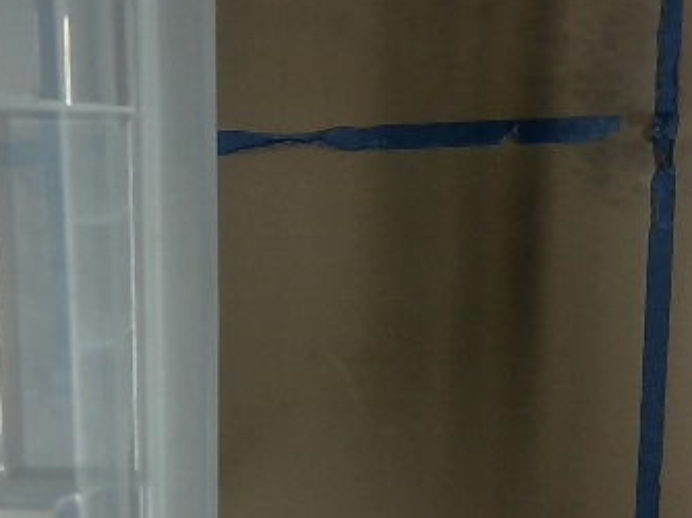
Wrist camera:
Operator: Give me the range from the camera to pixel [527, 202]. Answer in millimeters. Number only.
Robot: 384
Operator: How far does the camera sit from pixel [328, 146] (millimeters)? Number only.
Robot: 373
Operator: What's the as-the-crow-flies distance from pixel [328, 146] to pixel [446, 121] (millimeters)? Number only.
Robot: 47
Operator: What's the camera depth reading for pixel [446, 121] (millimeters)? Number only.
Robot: 374
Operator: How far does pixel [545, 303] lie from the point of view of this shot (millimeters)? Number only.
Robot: 395
